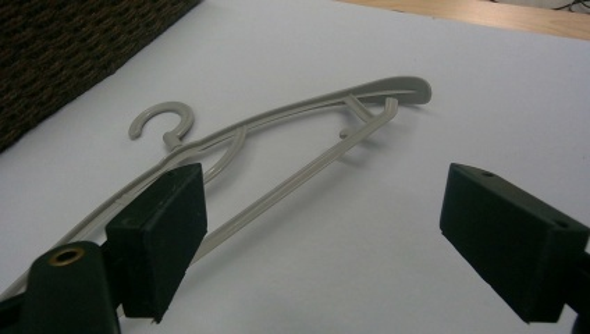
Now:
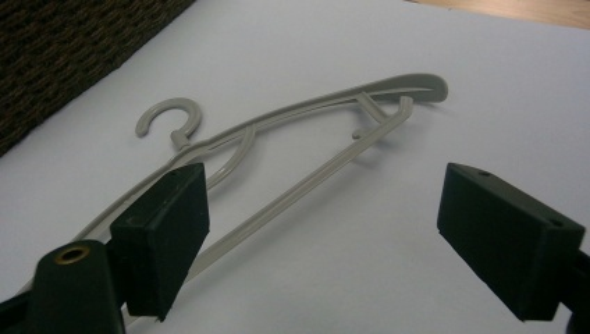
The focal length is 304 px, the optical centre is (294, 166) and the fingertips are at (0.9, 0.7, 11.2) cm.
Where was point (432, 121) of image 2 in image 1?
[417, 122]
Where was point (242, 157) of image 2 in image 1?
[232, 157]
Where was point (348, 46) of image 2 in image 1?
[337, 52]
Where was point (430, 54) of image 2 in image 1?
[416, 60]
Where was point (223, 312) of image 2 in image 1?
[213, 309]
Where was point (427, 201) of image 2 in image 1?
[416, 199]
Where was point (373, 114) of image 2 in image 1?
[360, 115]
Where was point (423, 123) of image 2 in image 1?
[409, 123]
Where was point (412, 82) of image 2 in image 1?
[398, 85]
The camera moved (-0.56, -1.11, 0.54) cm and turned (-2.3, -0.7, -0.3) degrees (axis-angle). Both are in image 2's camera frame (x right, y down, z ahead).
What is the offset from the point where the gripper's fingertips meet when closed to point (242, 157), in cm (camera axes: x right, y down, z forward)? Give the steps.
In image 1: (232, 157)
Lens distortion: small
Without the rotation = (232, 157) rotated by (2.3, 0.7, 0.3) degrees = (236, 144)
Shift in y = 144 - 157 = -13 px
Pixels from centre = 144 - 166 = -22 px
Depth = (focal length * move down - pixels from centre * move ahead) / shift = (304 * (-1.11) - (-22) * 0.54) / (-13) = (-337.44 - (-11.88)) / (-13) = -325.56 / (-13) = 25.0 cm
Right of the camera = (x - centre x) * depth / focal length = (242 - 294) * 25.0 / 304 = -4.3 cm
Down from the camera = (y - centre y) * depth / focal length = (157 - 166) * 25.0 / 304 = -0.7 cm
Offset = (right, down, depth) - fingertips = (-4.3, -0.7, 25.0) - (0.9, 0.7, 11.2) = (-5.2, -1.4, 13.8) cm
Between the fingers? no
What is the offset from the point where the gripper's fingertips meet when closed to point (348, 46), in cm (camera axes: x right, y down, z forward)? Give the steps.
In image 1: (337, 52)
Lens distortion: small
Without the rotation = (337, 52) rotated by (2.3, 0.7, 0.3) degrees = (342, 38)
Shift in y = 38 - 46 = -8 px, too small to triangulate
Depth by eye: about 33.1 cm
Right of the camera = (x - centre x) * depth / focal length = (348 - 294) * 33.1 / 304 = 5.9 cm
Down from the camera = (y - centre y) * depth / focal length = (46 - 166) * 33.1 / 304 = -13.1 cm
Offset = (right, down, depth) - fingertips = (5.9, -13.1, 33.1) - (0.9, 0.7, 11.2) = (5.0, -13.8, 21.9) cm
Between the fingers? no
